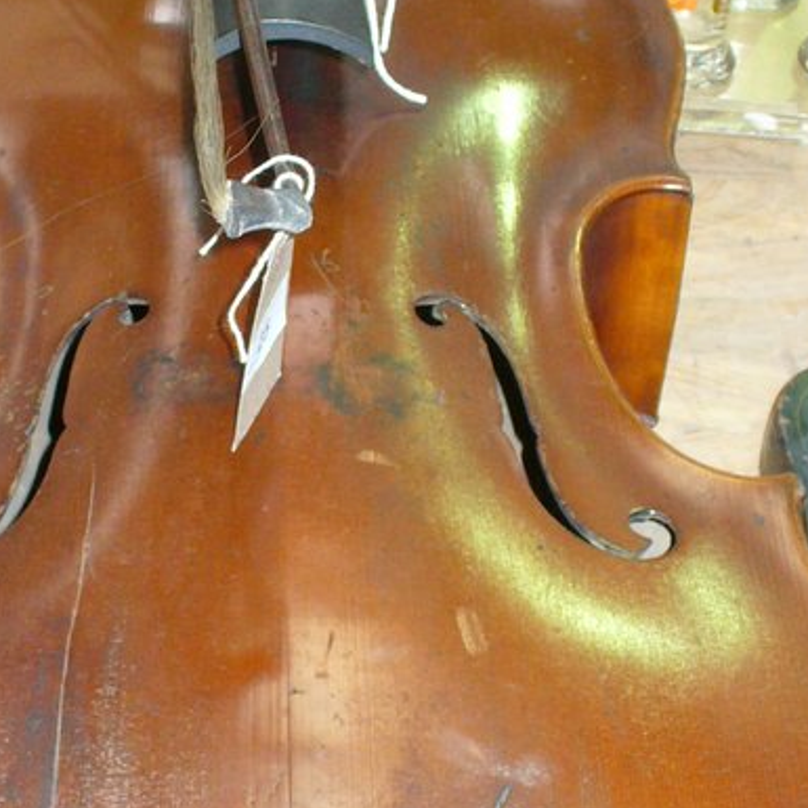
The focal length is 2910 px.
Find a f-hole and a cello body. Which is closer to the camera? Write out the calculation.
F-hole: pixel (532, 448), depth ≈ 106.5 cm
Cello body: pixel (278, 798), depth ≈ 92.4 cm
Comparison: 92.4 < 106.5
Answer: cello body
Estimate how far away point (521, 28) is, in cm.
123.0
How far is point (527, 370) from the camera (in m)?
1.085
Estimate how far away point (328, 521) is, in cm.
98.9
